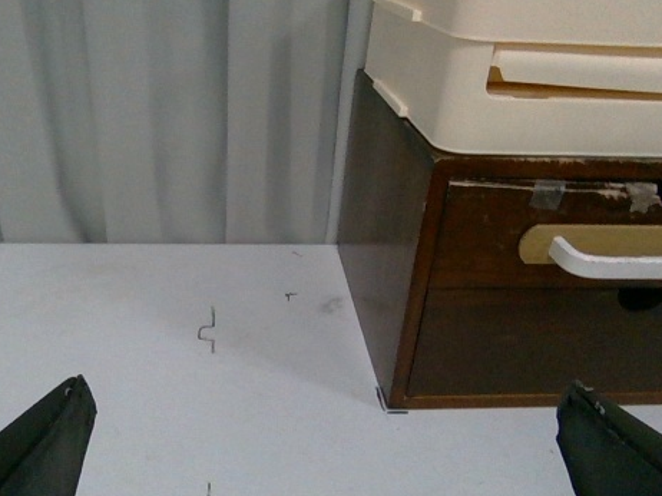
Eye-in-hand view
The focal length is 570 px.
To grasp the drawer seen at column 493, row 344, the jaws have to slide right.
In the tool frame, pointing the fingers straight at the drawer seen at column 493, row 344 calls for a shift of 0.161 meters right and 0.190 meters down.
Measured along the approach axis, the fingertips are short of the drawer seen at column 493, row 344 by 0.253 meters.
